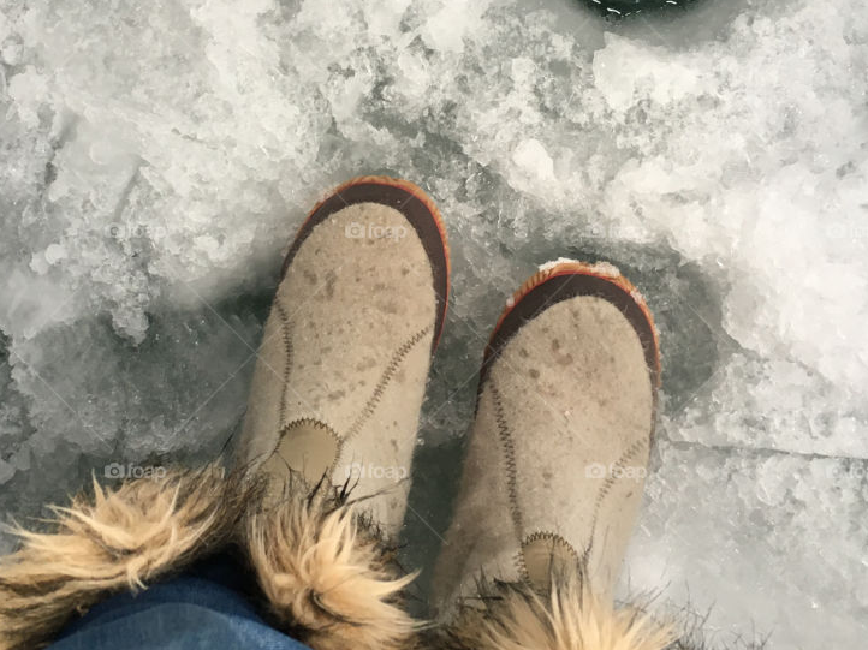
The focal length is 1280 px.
1. How far back from the lens is the cream colored boot at <350, 349>? Give it in centimetres. Just the number.
69.0
2. Tell me by how much pixel <373, 240> is farther from the camera than pixel <21, 607>. Give it in centimetres. Just the number.
21.7
3. For the suede winter boot at <568, 612> and pixel <743, 614>, which is farther from the camera?
pixel <743, 614>
4. Pixel <33, 362> — depth? Give it in centimetres. Just the number.
72.0
5. need distance the cream colored boot at <350, 349> to the suede winter boot at <568, 612>
Give it in centimetres. Just the number.
22.0
6. I want to know how far pixel <33, 362> is from pixel <743, 614>. Give it in centimetres. Just the number.
41.7
